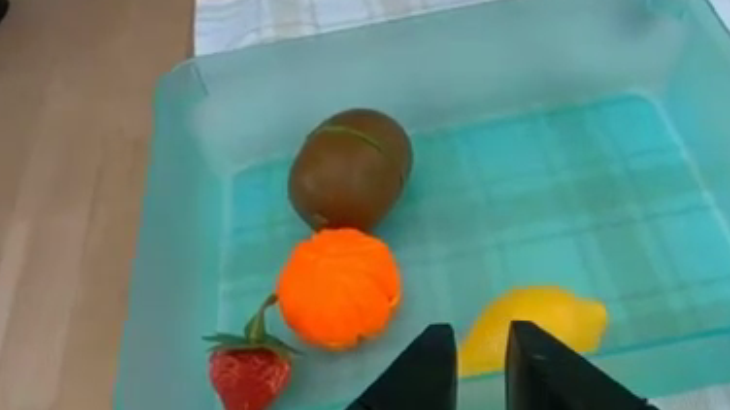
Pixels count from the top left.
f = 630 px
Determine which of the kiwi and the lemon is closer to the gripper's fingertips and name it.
the lemon
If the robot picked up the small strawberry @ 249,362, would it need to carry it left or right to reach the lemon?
right
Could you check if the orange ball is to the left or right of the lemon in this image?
left
